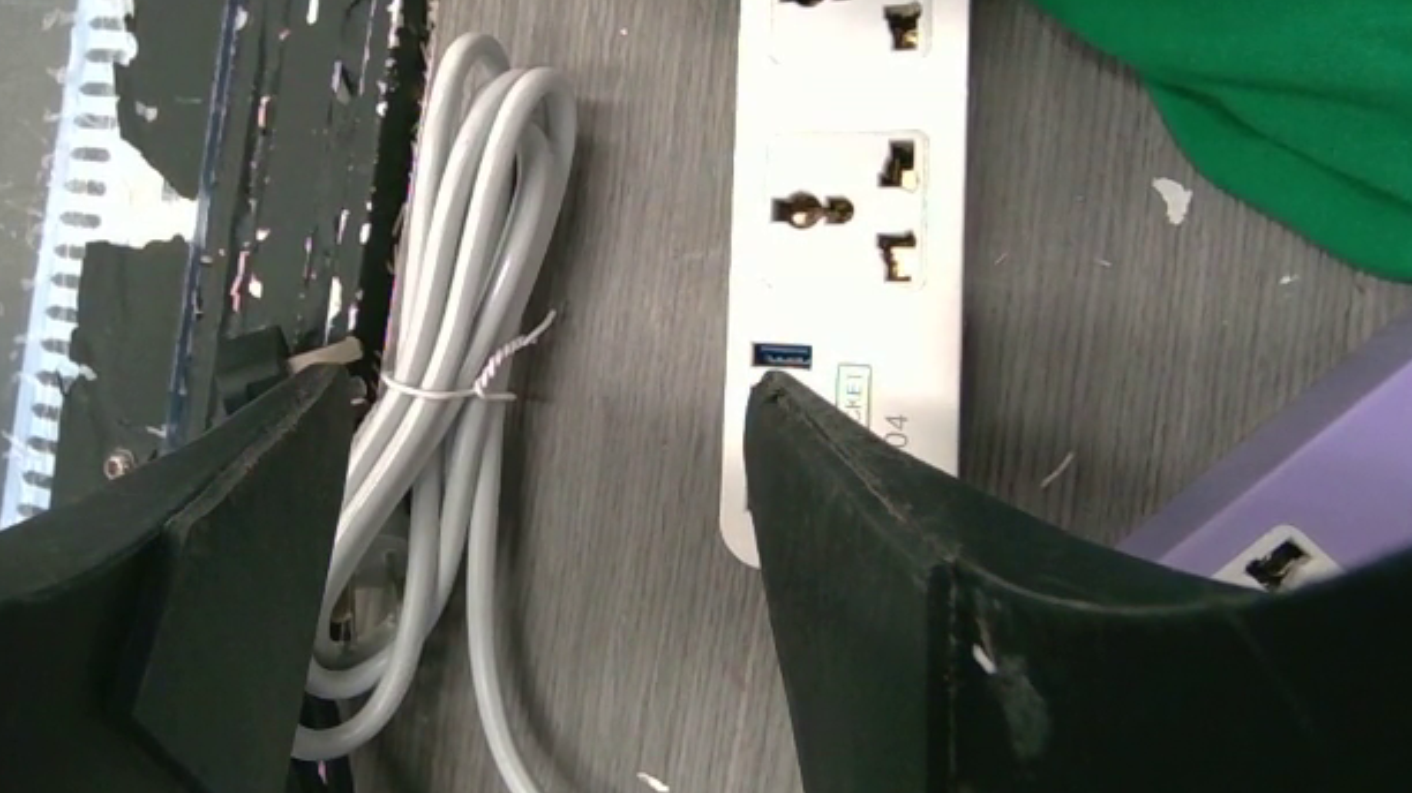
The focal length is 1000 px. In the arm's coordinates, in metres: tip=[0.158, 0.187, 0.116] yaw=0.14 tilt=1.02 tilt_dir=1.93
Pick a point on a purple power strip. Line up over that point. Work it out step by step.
Purple power strip: pixel (1397, 459)
Spot straight below the gripper: (687, 385)
Offset right in the image: about 0.135 m
Offset up in the image: about -0.012 m
Image right, in the arm's axes = (cos(yaw), sin(yaw)) = (cos(0.14), sin(0.14)) = (0.990, 0.140)
Image up, in the arm's axes = (-sin(yaw), cos(yaw)) = (-0.140, 0.990)
Move = offset right * image right + offset up * image up = 0.135 * (0.990, 0.140) + (-0.012) * (-0.140, 0.990) = (0.135, 0.007) m
Target = tip + move = (0.158, 0.187) + (0.135, 0.007) = (0.293, 0.194) m
Length of the move = sqrt(0.135^2 + 0.007^2) = 0.135 m
Lined up before the move (within 0.02 m)? 0.135 >= 0.02, so no
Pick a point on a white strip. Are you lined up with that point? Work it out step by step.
White strip: pixel (114, 201)
Spot straight below the gripper: (687, 385)
Offset right in the image: about -0.189 m
Offset up in the image: about 0.059 m
Image right, in the arm's axes = (cos(yaw), sin(yaw)) = (cos(0.14), sin(0.14)) = (0.990, 0.140)
Image up, in the arm's axes = (-sin(yaw), cos(yaw)) = (-0.140, 0.990)
Move = offset right * image right + offset up * image up = -0.189 * (0.990, 0.140) + 0.059 * (-0.140, 0.990) = (-0.195, 0.032) m
Target = tip + move = (0.158, 0.187) + (-0.195, 0.032) = (-0.037, 0.219) m
Length of the move = sqrt((-0.195)^2 + 0.032^2) = 0.198 m
Lined up (within 0.02 m)? 0.198 >= 0.02, so no
